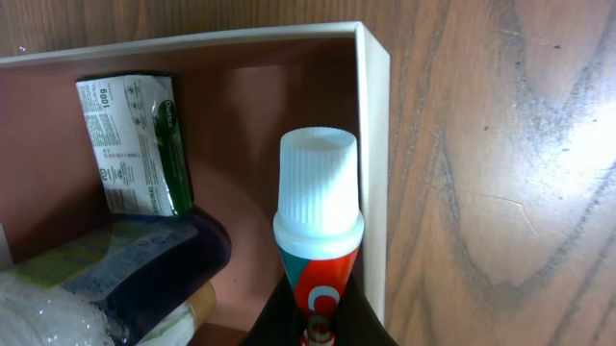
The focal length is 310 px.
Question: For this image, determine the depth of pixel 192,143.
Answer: 202 mm

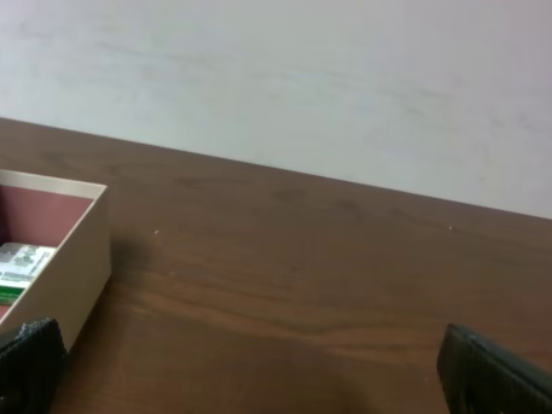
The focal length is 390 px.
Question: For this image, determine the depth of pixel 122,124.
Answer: 599 mm

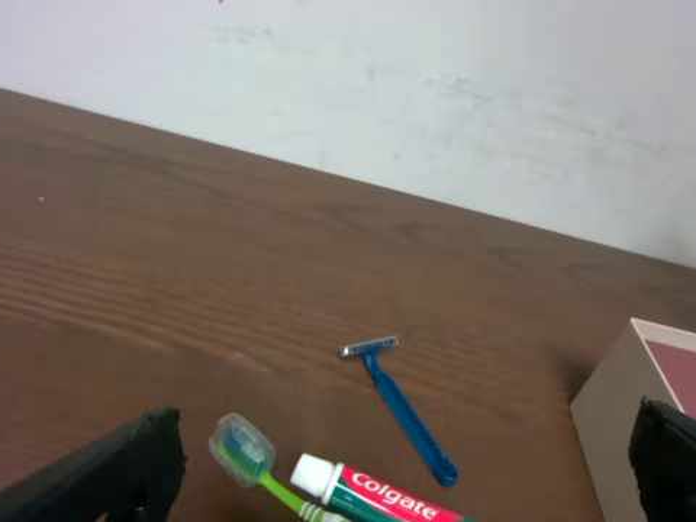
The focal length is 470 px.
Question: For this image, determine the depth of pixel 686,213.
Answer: 582 mm

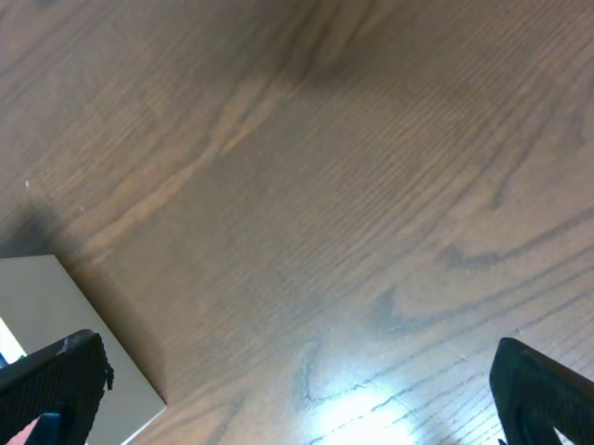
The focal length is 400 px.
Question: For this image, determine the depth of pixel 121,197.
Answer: 383 mm

